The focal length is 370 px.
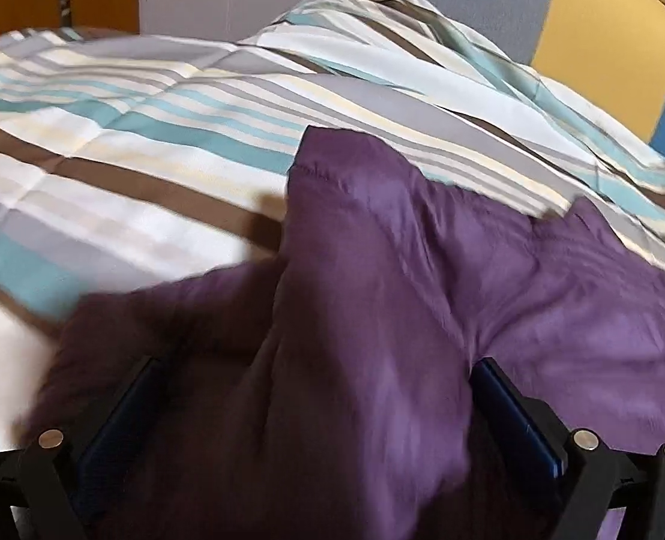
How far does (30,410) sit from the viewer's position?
0.308 feet

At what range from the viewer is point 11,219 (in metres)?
0.141

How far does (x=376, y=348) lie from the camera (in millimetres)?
93

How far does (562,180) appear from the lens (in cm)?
27.1

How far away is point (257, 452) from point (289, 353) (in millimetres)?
27

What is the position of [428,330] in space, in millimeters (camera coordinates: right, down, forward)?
(28, 18, 105)

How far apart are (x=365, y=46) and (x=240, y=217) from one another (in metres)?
0.321

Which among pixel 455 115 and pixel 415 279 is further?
pixel 455 115

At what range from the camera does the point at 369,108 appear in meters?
0.254

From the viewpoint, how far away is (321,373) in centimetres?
8.7

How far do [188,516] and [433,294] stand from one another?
0.097m

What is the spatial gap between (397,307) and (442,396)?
29 mm

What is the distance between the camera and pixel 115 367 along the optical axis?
0.102 metres

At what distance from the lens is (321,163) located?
4.75 inches

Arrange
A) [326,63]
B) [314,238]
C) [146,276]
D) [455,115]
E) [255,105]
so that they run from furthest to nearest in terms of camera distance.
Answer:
1. [326,63]
2. [455,115]
3. [255,105]
4. [146,276]
5. [314,238]

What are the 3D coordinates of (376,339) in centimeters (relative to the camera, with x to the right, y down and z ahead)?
(1.1, 1.8, 9.4)

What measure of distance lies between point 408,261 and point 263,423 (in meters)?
0.067

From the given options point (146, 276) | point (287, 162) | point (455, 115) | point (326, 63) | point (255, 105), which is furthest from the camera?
point (326, 63)

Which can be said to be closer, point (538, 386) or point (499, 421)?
point (499, 421)

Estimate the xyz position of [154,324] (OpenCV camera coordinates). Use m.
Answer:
(-0.060, 0.019, 0.114)

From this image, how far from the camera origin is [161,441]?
87mm

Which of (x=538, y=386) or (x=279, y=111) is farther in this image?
(x=279, y=111)

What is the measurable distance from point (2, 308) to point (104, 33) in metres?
0.366
